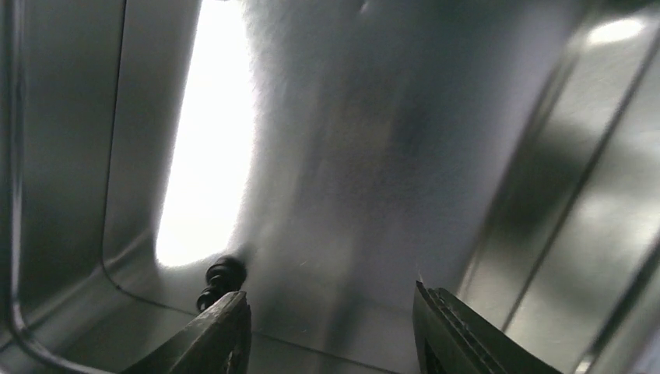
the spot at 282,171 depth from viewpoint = 0.14 metres
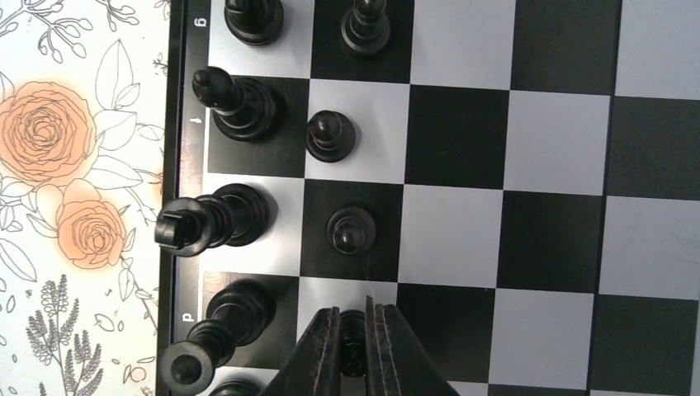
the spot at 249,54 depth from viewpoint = 0.11 metres
